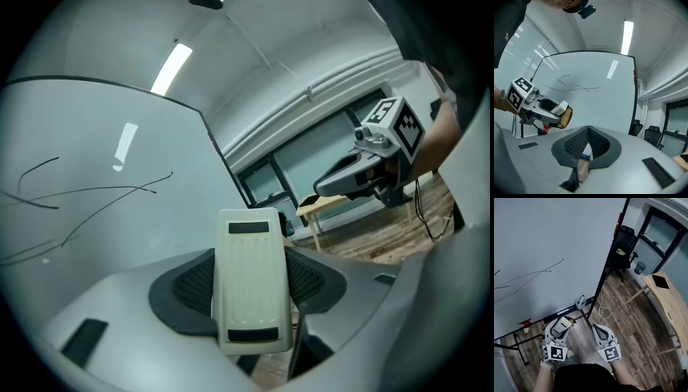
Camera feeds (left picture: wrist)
Could you estimate how far the eraser located at (x=249, y=259) is from the camera? Round it. Write numbers in words.
Answer: Seven centimetres
The spot at pixel (x=189, y=151) or the spot at pixel (x=301, y=207): which one is nearer the camera?
Answer: The spot at pixel (x=189, y=151)
Guess how far the spot at pixel (x=152, y=193) is from the lens. Round it. Write numbers in words.
Answer: Twenty-three centimetres
Along the viewing direction, how far away is the spot at pixel (x=314, y=157)? Round it. Write numbers in words.
Answer: Two hundred six centimetres
